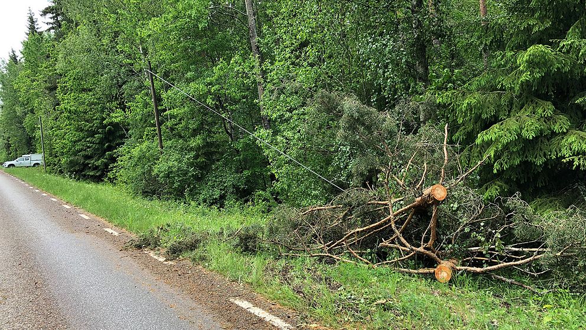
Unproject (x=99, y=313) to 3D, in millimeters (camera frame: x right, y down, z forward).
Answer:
(-2171, 1660, 4285)

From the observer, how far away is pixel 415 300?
4.02 metres

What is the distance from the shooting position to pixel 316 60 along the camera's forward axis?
11.0 meters

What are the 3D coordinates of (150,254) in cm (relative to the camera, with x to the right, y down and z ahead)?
(-249, 155, 666)

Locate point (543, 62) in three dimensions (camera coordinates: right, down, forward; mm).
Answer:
(3828, -1568, 5844)

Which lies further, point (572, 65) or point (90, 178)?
point (90, 178)

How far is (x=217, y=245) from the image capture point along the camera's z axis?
252 inches

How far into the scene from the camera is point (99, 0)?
963 inches

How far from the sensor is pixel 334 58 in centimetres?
1074

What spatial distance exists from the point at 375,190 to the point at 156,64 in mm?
15128

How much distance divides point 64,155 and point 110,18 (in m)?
11.8

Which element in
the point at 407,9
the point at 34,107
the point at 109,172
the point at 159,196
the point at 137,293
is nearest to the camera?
the point at 137,293

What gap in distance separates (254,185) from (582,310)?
14.1 meters

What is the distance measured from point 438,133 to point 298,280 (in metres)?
3.66

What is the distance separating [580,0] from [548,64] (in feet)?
4.61

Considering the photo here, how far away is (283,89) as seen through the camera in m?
11.7

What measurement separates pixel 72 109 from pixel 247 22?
47.5 ft

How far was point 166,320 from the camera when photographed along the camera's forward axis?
4.05 metres

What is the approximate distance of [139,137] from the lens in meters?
20.5

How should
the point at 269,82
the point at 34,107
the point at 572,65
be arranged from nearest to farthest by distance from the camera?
1. the point at 572,65
2. the point at 269,82
3. the point at 34,107

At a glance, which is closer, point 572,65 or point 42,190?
point 572,65

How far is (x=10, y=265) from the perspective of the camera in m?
6.18

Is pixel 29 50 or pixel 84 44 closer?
pixel 84 44
